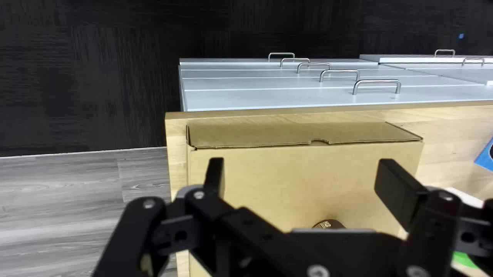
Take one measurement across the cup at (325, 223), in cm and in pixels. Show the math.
Physical size: about 3.6 cm
Edge pixels: (315, 223), (342, 223)
Size in pixels = 342 - 315 = 27 px
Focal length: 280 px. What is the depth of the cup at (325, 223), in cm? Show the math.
Depth = focal length * physical size / size in pixels = 280 * 3.6 / 27 = 37.3 cm
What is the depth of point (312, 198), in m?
0.374
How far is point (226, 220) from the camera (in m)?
0.091
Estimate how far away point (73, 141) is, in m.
1.164
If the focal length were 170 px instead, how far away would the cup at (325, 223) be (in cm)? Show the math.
Depth = focal length * physical size / size in pixels = 170 * 3.6 / 27 = 22.7 cm
